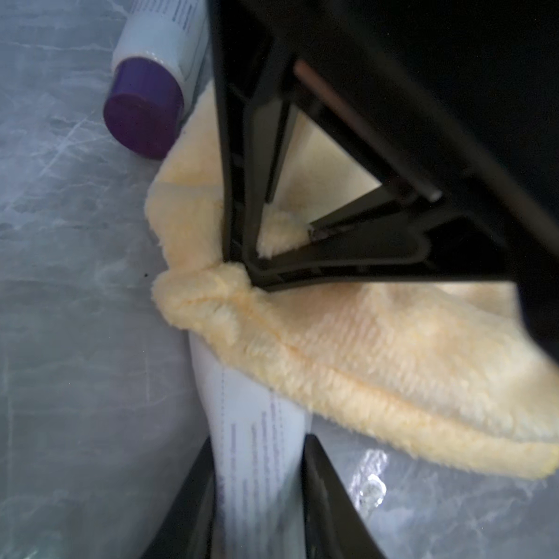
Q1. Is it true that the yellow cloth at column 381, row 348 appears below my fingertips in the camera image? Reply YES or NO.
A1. NO.

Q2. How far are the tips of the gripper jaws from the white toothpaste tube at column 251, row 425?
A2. Around 0.8 in, I'd say.

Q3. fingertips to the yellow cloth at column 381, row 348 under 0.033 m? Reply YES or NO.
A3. NO

